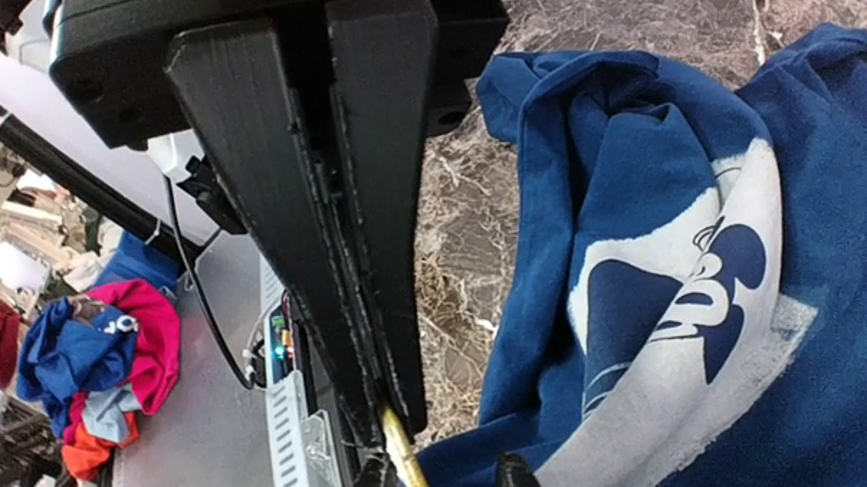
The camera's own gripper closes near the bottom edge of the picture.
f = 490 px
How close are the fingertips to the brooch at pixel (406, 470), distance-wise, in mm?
18 mm

